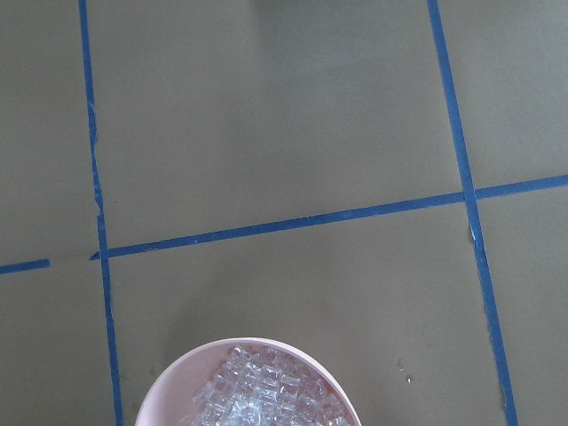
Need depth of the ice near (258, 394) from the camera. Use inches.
~15.1 in
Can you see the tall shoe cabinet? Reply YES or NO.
NO
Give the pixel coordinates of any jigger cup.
not visible
